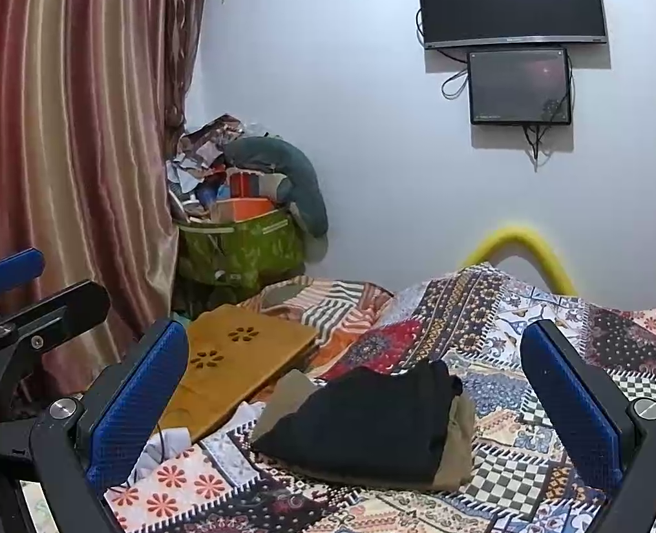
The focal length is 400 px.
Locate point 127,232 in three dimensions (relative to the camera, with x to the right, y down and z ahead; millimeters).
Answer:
(-921, -130, 1671)

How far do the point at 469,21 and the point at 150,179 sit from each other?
5.193 feet

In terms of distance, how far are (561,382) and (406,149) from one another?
1668 millimetres

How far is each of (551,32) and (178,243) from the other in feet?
6.11

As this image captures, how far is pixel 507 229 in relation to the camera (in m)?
1.52

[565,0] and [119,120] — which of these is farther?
[119,120]

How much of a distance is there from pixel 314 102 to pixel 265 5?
639 millimetres

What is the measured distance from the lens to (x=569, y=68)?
1137mm

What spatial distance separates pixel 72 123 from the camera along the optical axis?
142.0 centimetres

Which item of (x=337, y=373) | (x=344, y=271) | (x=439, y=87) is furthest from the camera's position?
(x=344, y=271)

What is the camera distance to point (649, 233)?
3.970ft

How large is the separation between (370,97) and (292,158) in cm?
45.0

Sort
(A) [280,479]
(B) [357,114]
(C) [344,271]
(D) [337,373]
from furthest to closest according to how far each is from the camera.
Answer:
(C) [344,271], (B) [357,114], (D) [337,373], (A) [280,479]

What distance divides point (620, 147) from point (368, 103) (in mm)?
1103

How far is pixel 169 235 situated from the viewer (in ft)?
5.98

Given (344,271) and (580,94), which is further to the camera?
(344,271)

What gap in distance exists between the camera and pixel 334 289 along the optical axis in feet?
4.21

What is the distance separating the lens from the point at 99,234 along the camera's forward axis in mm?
1577

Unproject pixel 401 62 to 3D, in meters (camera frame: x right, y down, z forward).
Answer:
(0.309, -0.863, 1.521)

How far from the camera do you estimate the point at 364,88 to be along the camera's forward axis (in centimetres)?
165.1

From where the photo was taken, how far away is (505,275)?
90.7 cm

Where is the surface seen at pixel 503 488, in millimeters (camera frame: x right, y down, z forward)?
(210, 285, 409)

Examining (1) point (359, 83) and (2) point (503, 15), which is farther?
(1) point (359, 83)
